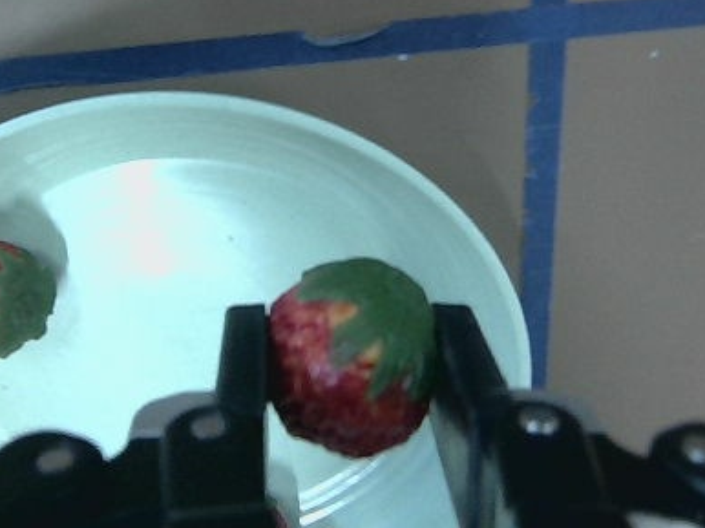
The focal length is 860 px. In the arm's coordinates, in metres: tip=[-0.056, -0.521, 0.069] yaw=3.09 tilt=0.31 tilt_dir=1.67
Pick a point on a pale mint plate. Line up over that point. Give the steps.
Pale mint plate: at (172, 205)
Where the gripper would land: (351, 355)
Gap right in the image: about -0.041 m
Gap up in the image: about -0.017 m (as if seen from straight overhead; perspective puts the point's pixel above the landing spot)
Image right, in the arm's axes = (cos(yaw), sin(yaw)) = (cos(3.09), sin(3.09)) = (-0.999, 0.052)
Image up, in the arm's axes = (-sin(yaw), cos(yaw)) = (-0.052, -0.999)
Move = gap right * image right + gap up * image up = -0.041 * (-0.999, 0.052) + (-0.017) * (-0.052, -0.999) = (0.042, 0.015) m
Target = tip + move = (-0.056, -0.521) + (0.042, 0.015) = (-0.014, -0.506) m
Length of the move = sqrt(0.042^2 + 0.015^2) = 0.045 m
Lined up before the move (within 0.02 m)? 0.045 >= 0.02, so no
